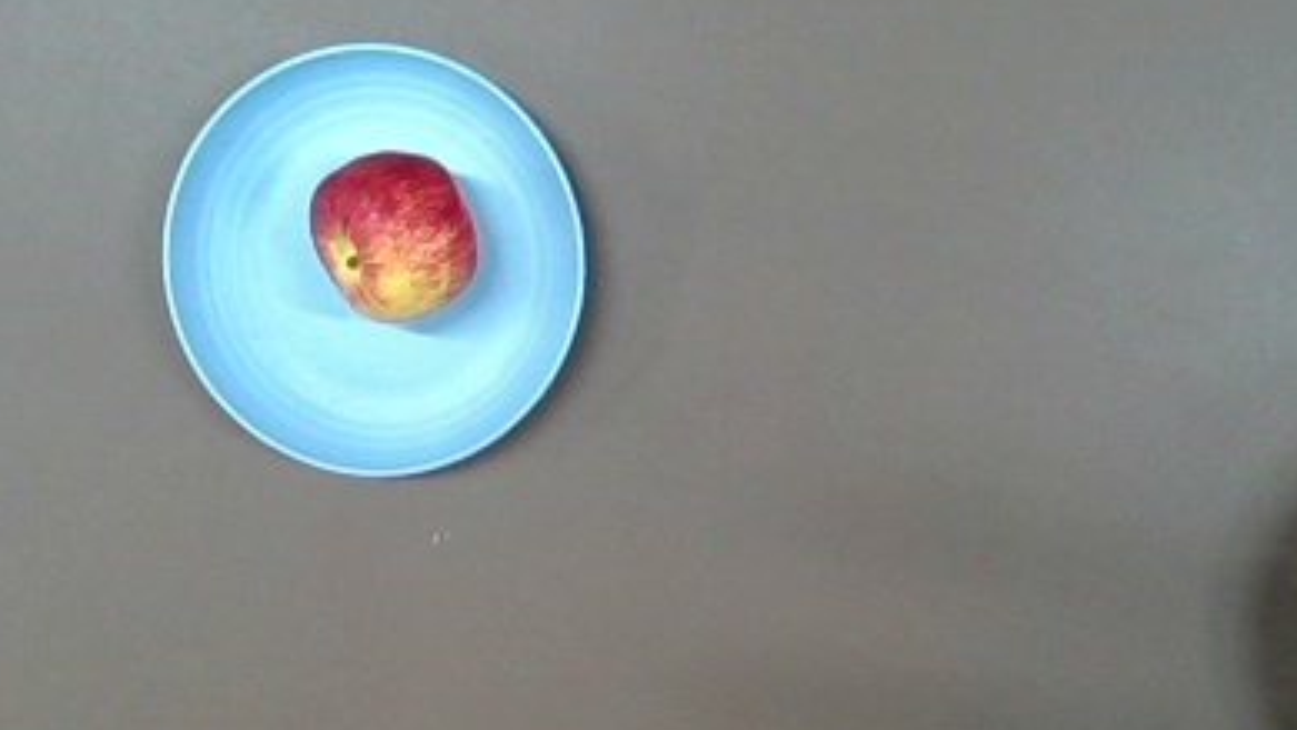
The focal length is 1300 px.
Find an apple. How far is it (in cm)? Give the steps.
Position in the image: (398, 238)
Endpoints: (358, 161), (433, 311)
Size in the image = sqrt((433 - 358)**2 + (311 - 161)**2) = 168 px
True size ~ 7.0 cm
Distance = focal length * true size / size in the image = 1300 * 7.0 / 168 = 54.2 cm
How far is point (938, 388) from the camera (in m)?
0.627
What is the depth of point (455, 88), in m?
0.594
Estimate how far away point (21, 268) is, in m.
0.635
